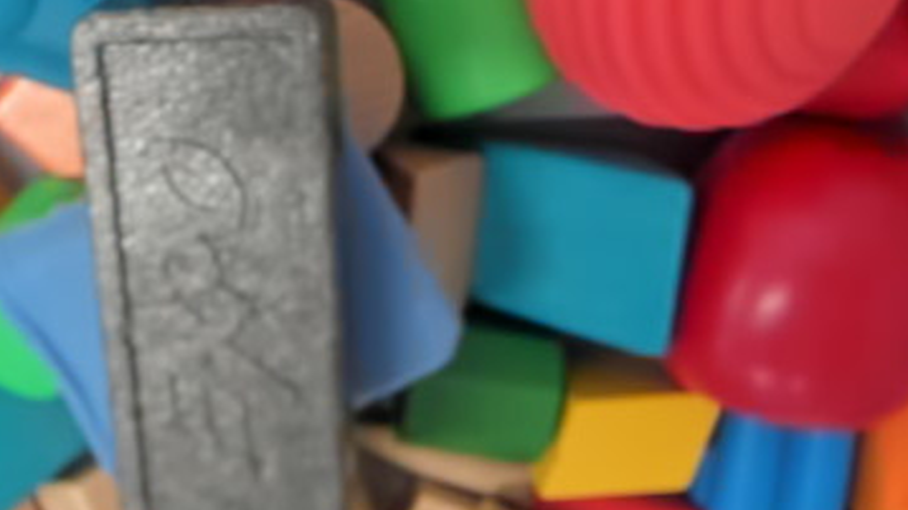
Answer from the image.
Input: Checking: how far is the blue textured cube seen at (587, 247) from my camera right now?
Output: around 326 mm
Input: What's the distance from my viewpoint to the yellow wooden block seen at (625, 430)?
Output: around 345 mm
